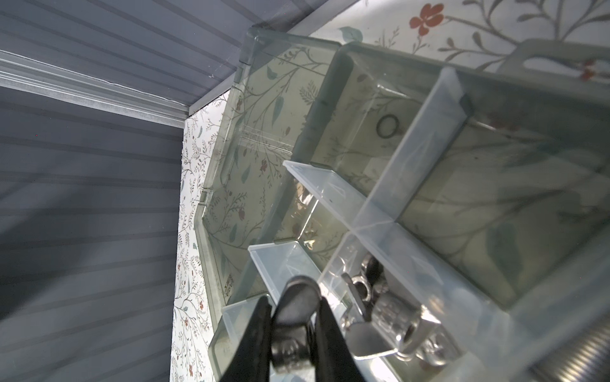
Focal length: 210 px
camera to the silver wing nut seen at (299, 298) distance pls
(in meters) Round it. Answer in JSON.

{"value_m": 0.08}

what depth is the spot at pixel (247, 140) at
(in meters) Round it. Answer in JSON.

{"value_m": 0.29}

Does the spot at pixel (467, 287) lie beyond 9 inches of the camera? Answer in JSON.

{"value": false}

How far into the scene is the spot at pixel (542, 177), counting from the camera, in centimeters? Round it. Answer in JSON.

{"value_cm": 10}

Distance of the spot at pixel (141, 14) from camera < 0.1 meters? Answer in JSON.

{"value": false}

